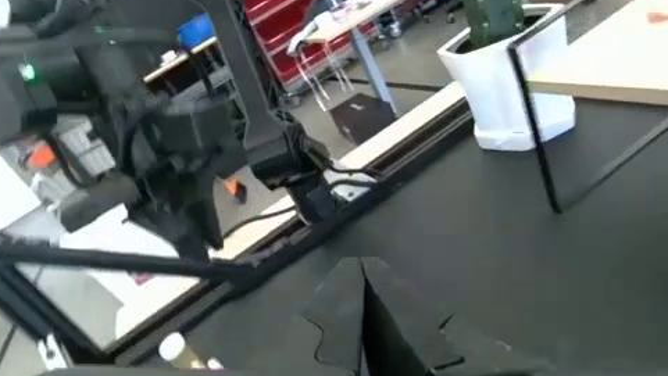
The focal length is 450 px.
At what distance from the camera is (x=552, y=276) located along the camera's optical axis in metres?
0.39

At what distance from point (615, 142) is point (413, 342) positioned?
0.53 m

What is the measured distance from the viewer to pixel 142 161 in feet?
1.20

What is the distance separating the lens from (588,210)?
43.9cm

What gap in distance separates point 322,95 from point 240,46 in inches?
128.73

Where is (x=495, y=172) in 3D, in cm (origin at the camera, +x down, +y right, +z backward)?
(-1.8, 19.7, -56.0)

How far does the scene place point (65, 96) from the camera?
0.32m

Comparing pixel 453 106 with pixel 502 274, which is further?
pixel 453 106

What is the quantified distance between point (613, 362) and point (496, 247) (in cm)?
15.7

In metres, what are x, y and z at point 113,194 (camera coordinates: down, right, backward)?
(0.005, -0.169, -0.334)

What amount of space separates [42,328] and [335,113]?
290.4cm

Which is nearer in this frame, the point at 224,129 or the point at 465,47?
the point at 224,129

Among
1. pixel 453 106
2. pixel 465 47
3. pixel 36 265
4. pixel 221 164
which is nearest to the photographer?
pixel 221 164

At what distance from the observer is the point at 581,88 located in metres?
0.34

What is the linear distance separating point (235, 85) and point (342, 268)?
0.50 meters

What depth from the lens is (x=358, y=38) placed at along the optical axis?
9.238 feet

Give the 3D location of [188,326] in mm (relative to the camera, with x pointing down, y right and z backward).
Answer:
(182, -191, -572)

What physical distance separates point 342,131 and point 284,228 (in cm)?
249.8

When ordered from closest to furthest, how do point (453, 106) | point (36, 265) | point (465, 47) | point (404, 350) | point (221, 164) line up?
point (404, 350)
point (221, 164)
point (36, 265)
point (465, 47)
point (453, 106)

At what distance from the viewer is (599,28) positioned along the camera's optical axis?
1.333ft

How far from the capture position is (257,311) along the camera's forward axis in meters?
0.54

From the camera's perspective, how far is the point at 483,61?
0.52 meters

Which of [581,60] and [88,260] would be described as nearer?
[581,60]
